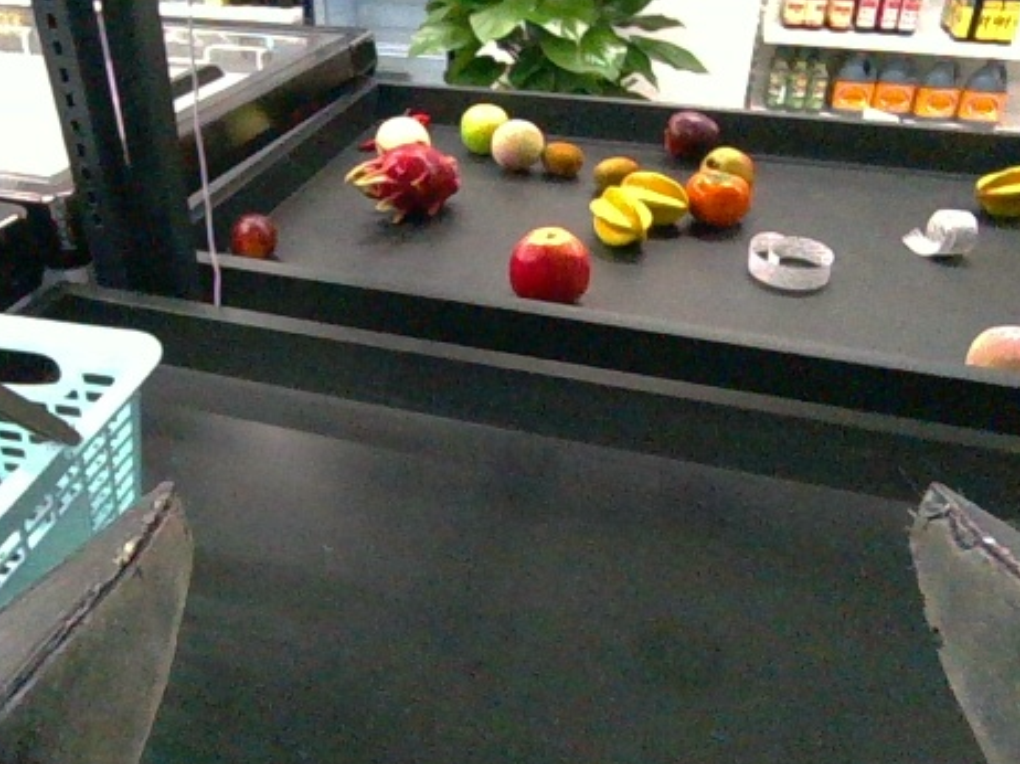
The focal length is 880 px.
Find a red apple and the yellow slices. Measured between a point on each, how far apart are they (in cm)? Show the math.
Red apple: at (548, 266), depth ≈ 99.4 cm
Yellow slices: at (636, 206), depth ≈ 114.1 cm
Difference in the image plane ≈ 15.5 cm
Depth difference = 114.1 - 99.4 = 14.7 cm
Total distance = √(difference in the image plane² + depth difference²) = √(15.5² + 14.7²) = 21.4 cm
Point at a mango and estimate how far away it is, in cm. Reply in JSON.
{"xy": [1012, 191], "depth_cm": 118.5}
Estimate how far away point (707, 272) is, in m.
1.08
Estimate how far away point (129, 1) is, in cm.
80.3
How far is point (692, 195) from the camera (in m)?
1.19
